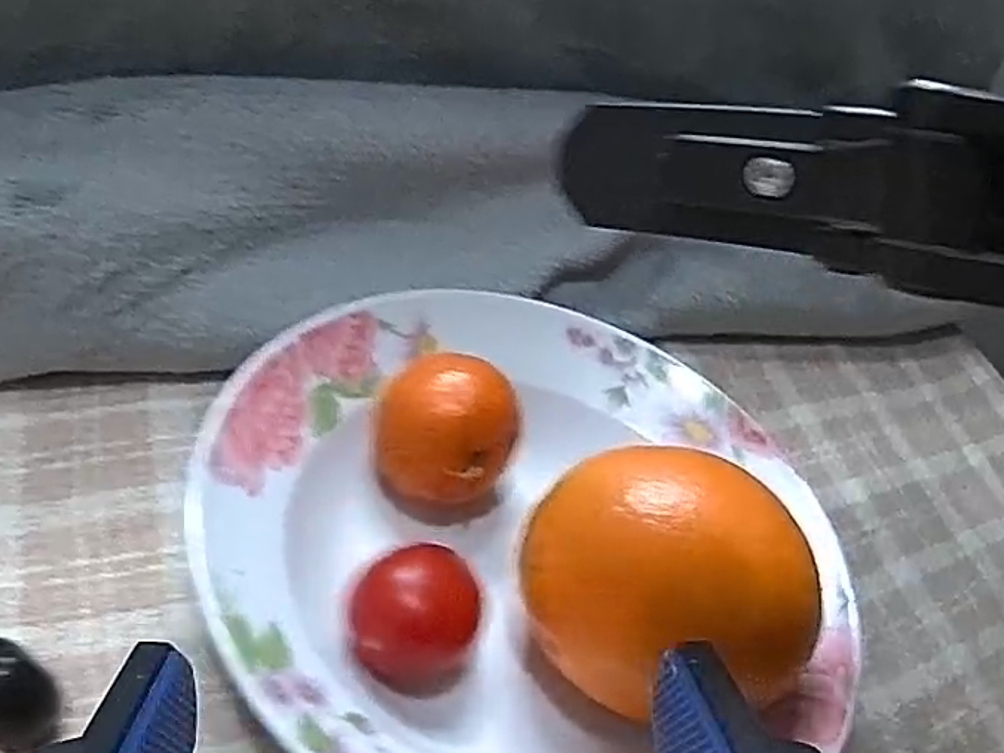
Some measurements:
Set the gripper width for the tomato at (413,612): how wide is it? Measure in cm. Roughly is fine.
3 cm
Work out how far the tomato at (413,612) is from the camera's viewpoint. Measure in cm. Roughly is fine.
20 cm
